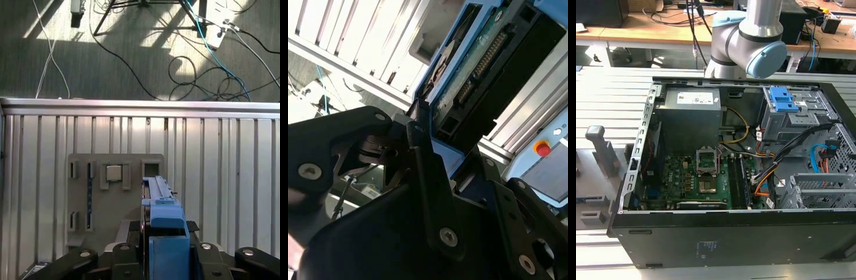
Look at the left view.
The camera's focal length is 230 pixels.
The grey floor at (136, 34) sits one hundred thirty-eight centimetres from the camera.
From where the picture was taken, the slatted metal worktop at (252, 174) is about fifty centimetres away.
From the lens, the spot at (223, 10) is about one hundred thirty-five centimetres away.
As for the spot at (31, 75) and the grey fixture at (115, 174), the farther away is the spot at (31, 75).
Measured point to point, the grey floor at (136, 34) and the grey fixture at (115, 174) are one hundred thirteen centimetres apart.
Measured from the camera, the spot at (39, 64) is one hundred thirty-nine centimetres away.
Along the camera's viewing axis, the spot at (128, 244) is eleven centimetres out.
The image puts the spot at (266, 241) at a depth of fifty centimetres.
